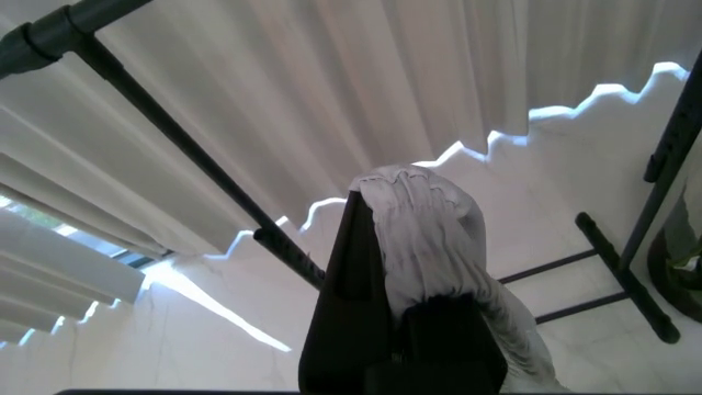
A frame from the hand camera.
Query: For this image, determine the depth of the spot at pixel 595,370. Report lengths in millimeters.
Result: The camera is 931 mm from the spot at pixel 595,370.
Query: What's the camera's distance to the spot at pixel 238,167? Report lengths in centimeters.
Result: That's 129.1 cm.
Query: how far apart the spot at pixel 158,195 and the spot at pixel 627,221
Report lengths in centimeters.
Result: ~161.7 cm
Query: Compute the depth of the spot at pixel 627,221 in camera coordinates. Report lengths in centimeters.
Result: Close to 110.1 cm.
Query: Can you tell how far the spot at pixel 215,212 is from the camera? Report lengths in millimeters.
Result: Depth: 1523 mm.
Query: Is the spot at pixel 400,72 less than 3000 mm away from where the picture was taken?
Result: Yes.
